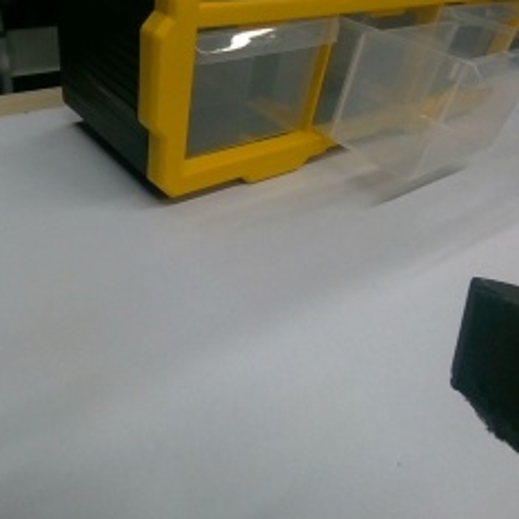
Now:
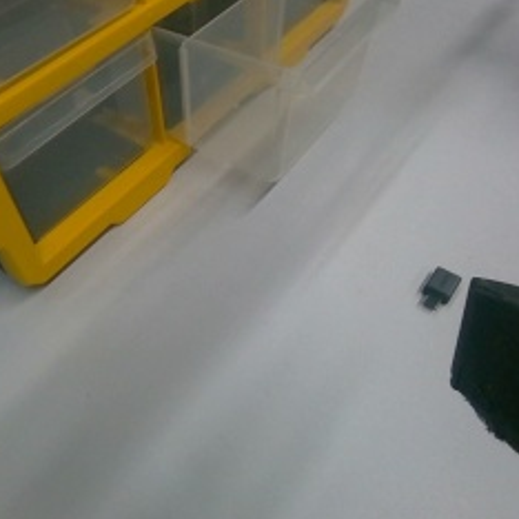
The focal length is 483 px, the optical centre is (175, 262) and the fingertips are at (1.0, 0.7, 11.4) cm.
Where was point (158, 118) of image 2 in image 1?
[309, 114]
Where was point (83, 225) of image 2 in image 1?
[223, 163]
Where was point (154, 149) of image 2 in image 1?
[296, 134]
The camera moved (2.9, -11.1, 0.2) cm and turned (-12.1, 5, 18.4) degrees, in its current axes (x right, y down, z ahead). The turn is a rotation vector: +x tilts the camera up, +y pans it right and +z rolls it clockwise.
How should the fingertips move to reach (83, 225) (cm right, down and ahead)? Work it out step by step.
In image 1: (223, 163)
Lens distortion: small
Corrected for the turn = (223, 163) rotated by (12.1, -5, -18.4) degrees = (130, 48)
Parallax in y = 48 - 225 = -177 px
Pixels from centre = 48 - 262 = -214 px
Depth = (focal length * move down - pixels from centre * move ahead) / parallax = (483 * (-11.1) - (-214) * 0.2) / (-177) = (-5361.3 - (-42.8)) / (-177) = -5318.5 / (-177) = 30.0 cm
Right of the camera = (x - centre x) * depth / focal length = (83 - 175) * 30.0 / 483 = -5.7 cm
Down from the camera = (y - centre y) * depth / focal length = (225 - 262) * 30.0 / 483 = -2.3 cm
Offset = (right, down, depth) - fingertips = (-5.7, -2.3, 30.0) - (1.0, 0.7, 11.4) = (-6.7, -3.0, 18.6) cm
Would the fingertips close on that exact spot? no
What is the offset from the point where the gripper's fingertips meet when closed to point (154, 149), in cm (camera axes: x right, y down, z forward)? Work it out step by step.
In image 1: (296, 134)
Lens distortion: small
Corrected for the turn = (296, 134) rotated by (12.1, -5, -18.4) degrees = (195, -7)
Parallax in y = -7 - 149 = -156 px
Pixels from centre = -7 - 262 = -269 px
Depth = (focal length * move down - pixels from centre * move ahead) / parallax = (483 * (-11.1) - (-269) * 0.2) / (-156) = (-5361.3 - (-53.8)) / (-156) = -5307.5 / (-156) = 34.0 cm
Right of the camera = (x - centre x) * depth / focal length = (154 - 175) * 34.0 / 483 = -1.5 cm
Down from the camera = (y - centre y) * depth / focal length = (149 - 262) * 34.0 / 483 = -8.0 cm
Offset = (right, down, depth) - fingertips = (-1.5, -8.0, 34.0) - (1.0, 0.7, 11.4) = (-2.5, -8.7, 22.6) cm
Would the fingertips close on that exact spot? no
